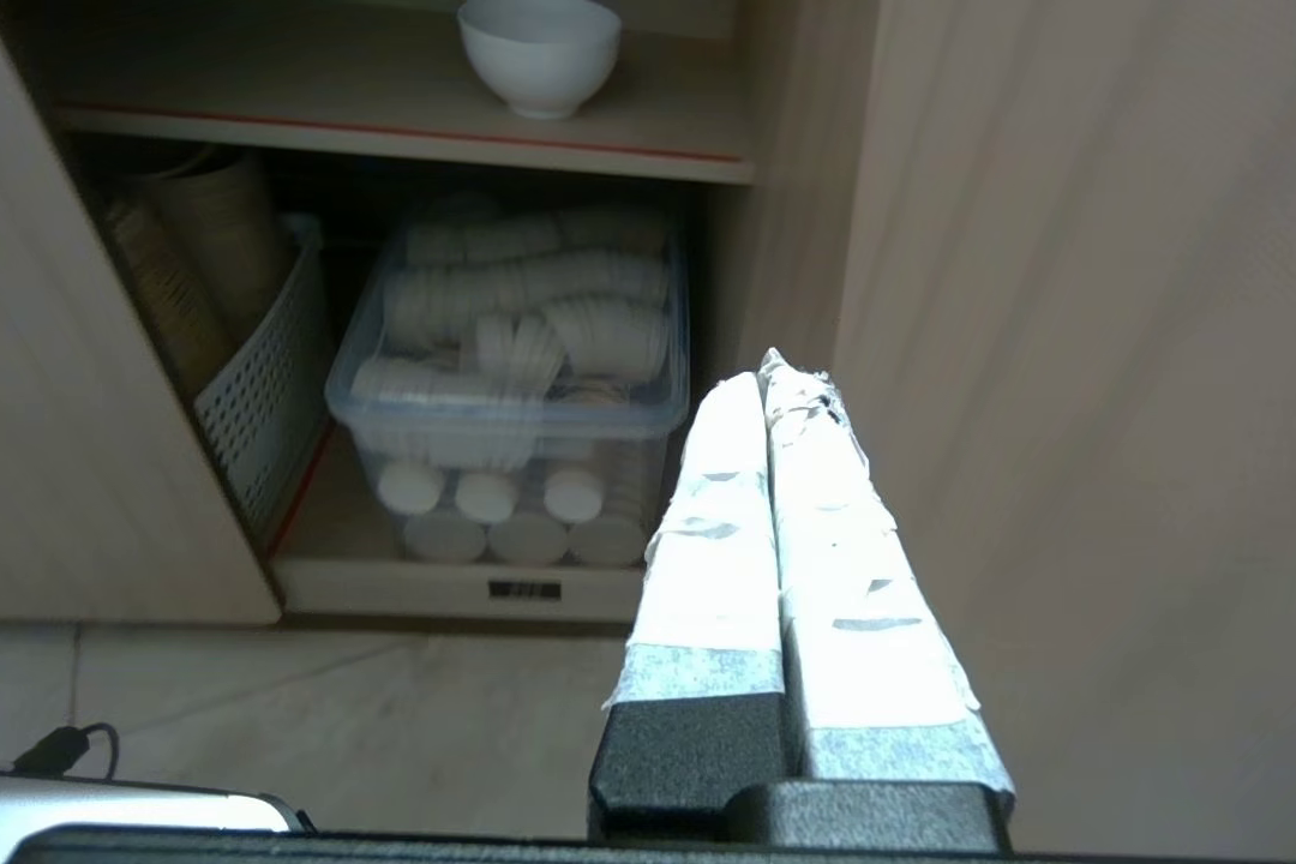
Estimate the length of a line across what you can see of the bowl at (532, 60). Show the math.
Actual span ≈ 10.1 cm
Endpoints: (469, 60), (615, 60)
Span in the image = 615 − 469 = 146 px
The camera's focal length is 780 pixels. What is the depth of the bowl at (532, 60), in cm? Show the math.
Distance = focal length × actual span / span in the image = 780 × 10.1 / 146 = 54.0 cm
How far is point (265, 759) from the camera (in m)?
0.708
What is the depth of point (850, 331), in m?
0.341
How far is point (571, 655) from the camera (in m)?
0.811
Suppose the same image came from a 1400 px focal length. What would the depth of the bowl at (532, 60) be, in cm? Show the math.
Distance = focal length × actual span / span in the image = 1400 × 10.1 / 146 = 96.8 cm
